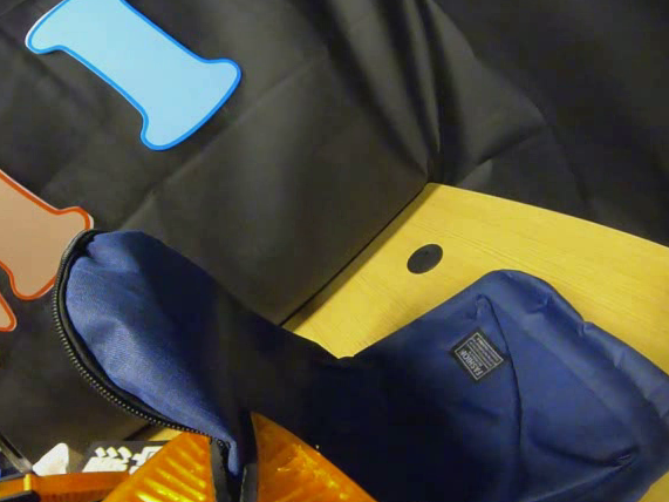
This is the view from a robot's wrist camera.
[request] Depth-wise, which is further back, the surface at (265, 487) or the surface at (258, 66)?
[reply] the surface at (258, 66)
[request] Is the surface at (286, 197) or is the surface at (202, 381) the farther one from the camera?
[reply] the surface at (286, 197)
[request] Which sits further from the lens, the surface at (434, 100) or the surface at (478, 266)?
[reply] the surface at (434, 100)
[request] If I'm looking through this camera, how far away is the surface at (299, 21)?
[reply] 439 millimetres
